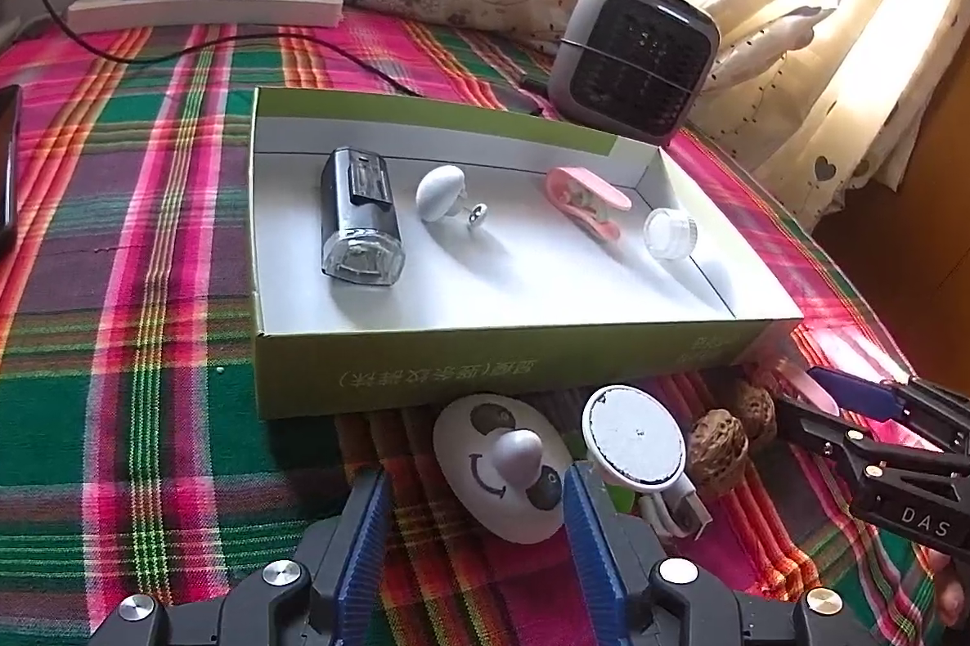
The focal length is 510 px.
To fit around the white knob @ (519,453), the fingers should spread 13 mm.
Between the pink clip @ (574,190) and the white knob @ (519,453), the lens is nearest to the white knob.
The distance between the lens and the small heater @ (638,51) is 321 mm.
